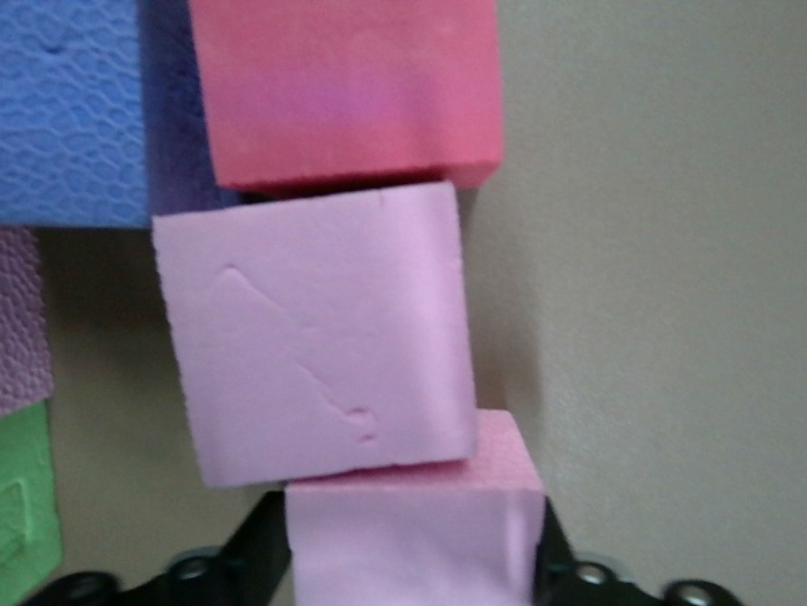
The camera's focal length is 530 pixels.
Query: Considering only the purple block near (19, 321) and the red block near (341, 88), is the red block near (341, 88) in the foreground or the background?
Result: the foreground
Query: If you stood in front of the camera looking at it, would the purple block near (19, 321) be on your left?
Result: no
Query: If this image had been mistakenly mirrored left-to-right, on which side of the red block near (341, 88) would the purple block near (19, 321) appear, right or left?
Result: right
Query: If a gradient fades the image to black at its top edge, which of the red block near (341, 88) or the pink block near (409, 560) would be dimmed more?
Result: the red block
